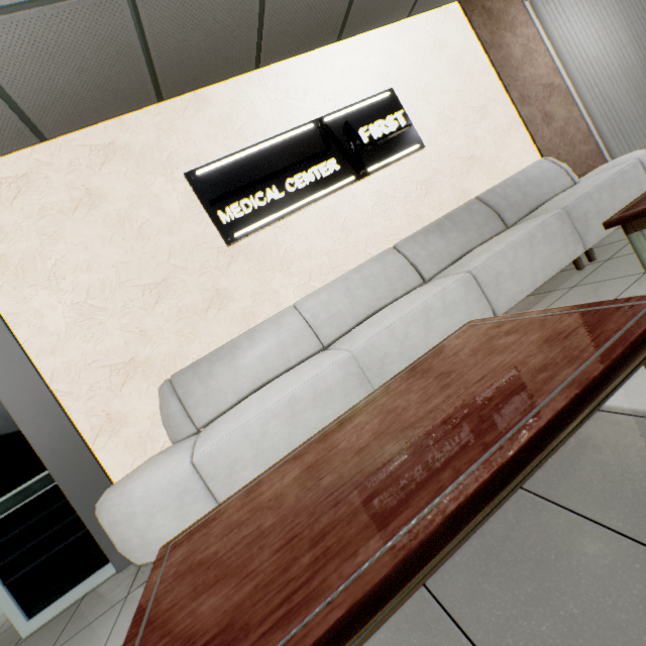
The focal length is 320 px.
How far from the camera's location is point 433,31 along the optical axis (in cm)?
387

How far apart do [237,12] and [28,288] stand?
2.74 meters

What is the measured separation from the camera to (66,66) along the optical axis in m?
2.23

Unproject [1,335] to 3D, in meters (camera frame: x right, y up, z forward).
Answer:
(-2.45, -0.10, 2.46)

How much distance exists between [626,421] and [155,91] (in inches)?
153

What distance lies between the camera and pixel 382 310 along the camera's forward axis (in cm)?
287

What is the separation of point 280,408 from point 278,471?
2.97 ft

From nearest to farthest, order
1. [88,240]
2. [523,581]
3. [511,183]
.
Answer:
[523,581], [88,240], [511,183]

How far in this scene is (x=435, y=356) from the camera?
1.38 meters

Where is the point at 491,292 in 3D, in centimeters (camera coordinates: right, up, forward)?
(136, 25, 261)

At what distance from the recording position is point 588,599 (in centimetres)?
81

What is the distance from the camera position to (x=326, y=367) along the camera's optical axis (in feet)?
7.25

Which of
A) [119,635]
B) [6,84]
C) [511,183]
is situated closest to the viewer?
[119,635]

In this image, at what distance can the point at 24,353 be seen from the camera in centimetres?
249

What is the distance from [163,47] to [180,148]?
0.71 m

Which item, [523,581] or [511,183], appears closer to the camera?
[523,581]

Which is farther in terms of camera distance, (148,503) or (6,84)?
(6,84)

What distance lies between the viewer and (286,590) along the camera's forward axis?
2.09 ft

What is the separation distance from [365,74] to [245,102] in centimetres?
142

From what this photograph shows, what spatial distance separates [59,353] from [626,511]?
3.41 metres

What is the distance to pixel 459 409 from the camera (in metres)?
0.89

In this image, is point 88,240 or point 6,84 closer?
point 6,84

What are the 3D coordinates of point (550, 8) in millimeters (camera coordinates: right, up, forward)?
(3009, 4156, 4270)
